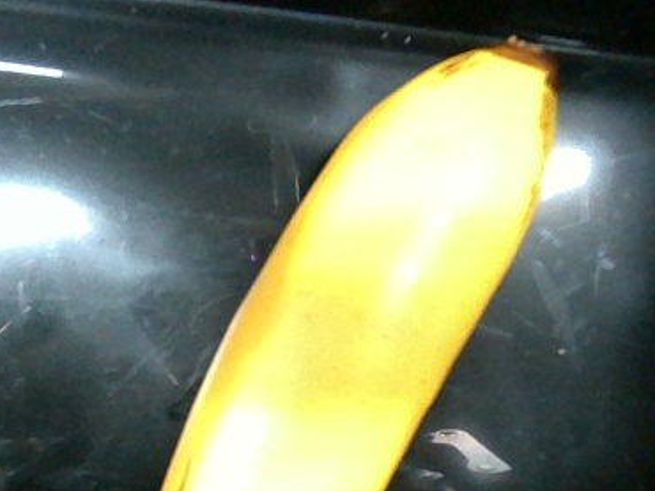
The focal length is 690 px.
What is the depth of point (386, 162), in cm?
10.5
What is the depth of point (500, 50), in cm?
11.4
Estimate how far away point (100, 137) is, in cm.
13.6
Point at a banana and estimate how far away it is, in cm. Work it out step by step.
Position in the image: (372, 291)
Opposite edges: (216, 357), (413, 432)
Size in the image = √((413 − 216)² + (432 − 357)²) = 211 px
Actual size ≈ 3.4 cm
Depth = focal length × actual size / size in the image = 690 × 3.4 / 211 = 11.1 cm
